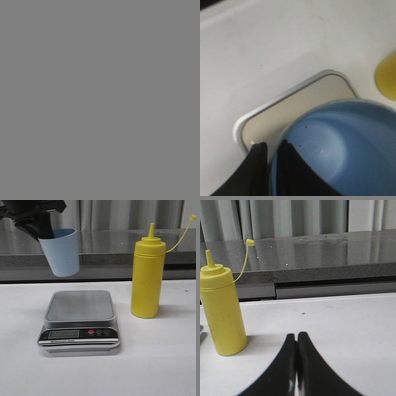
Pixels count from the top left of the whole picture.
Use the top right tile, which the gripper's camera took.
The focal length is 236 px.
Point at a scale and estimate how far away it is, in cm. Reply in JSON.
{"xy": [300, 104], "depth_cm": 25.6}
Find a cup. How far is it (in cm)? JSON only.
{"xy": [349, 159], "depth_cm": 18.3}
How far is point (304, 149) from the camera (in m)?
0.187
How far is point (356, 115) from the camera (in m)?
0.172
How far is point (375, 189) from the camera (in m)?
0.166
